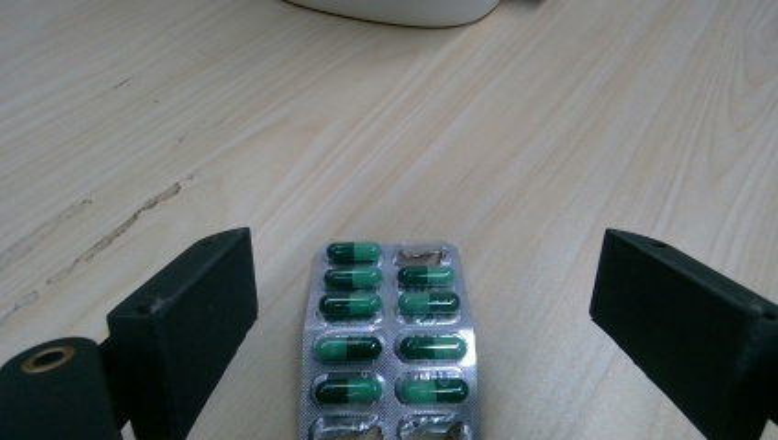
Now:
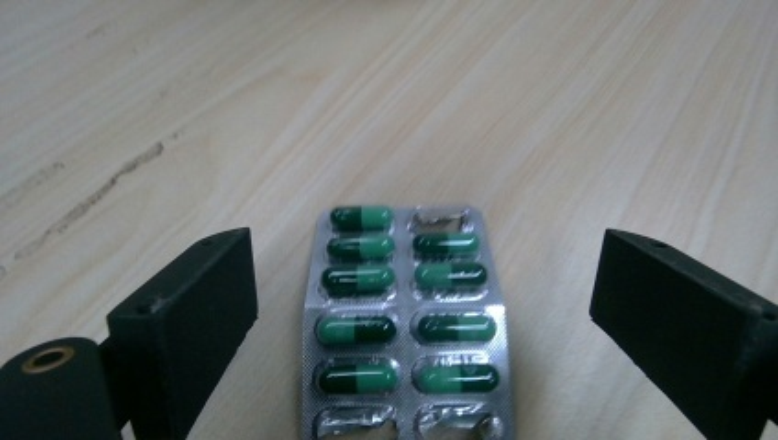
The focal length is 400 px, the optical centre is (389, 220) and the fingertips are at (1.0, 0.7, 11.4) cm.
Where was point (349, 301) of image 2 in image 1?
[342, 324]
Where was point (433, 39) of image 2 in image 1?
[419, 96]
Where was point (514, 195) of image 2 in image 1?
[486, 234]
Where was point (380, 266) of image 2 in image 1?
[369, 294]
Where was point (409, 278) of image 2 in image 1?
[394, 305]
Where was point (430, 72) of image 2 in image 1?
[416, 125]
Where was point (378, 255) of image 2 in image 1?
[368, 285]
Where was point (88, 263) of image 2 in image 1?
[112, 288]
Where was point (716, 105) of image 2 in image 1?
[659, 158]
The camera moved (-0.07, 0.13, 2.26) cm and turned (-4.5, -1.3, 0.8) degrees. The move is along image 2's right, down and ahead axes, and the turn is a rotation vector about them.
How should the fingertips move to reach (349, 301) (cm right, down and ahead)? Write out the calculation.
Same point in image 1: (342, 324)
Lens distortion: small, but the shift is too small to rely on once the turn is undone
Depth by eye ≈ 12.1 cm
Right of the camera = (x − centre x) × depth / focal length = (349 − 389) × 12.1 / 400 = -1.2 cm
Down from the camera = (y − centre y) × depth / focal length = (301 − 220) × 12.1 / 400 = 2.5 cm
From the fingertips = (right, down, depth) − fingertips = (-1.2, 2.5, 12.1) − (1.0, 0.7, 11.4) = (-2.2, 1.8, 0.7) cm
If I closed now, would that point be between the fingertips? no
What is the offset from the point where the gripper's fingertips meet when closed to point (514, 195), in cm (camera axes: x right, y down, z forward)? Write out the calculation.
Same point in image 1: (486, 234)
Lens distortion: small
With the camera's turn undone = (486, 234) rotated by (4.5, 1.3, -0.8) degrees = (496, 201)
Parallax in x = 496 − 514 = -18 px
Pixels from centre = 496 − 389 = 107 px
Depth = (focal length × move right − pixels from centre × move ahead) / parallax = (400 × (-0.07) − 107 × 2.26) / (-18) = (-28 − 241.82) / (-18) = -269.82 / (-18) = 15.0 cm
Right of the camera = (x − centre x) × depth / focal length = (514 − 389) × 15.0 / 400 = 4.7 cm
Down from the camera = (y − centre y) × depth / focal length = (195 − 220) × 15.0 / 400 = -0.9 cm
From the fingertips = (right, down, depth) − fingertips = (4.7, -0.9, 15.0) − (1.0, 0.7, 11.4) = (3.7, -1.6, 3.6) cm
If I closed now, would that point be between the fingertips? no
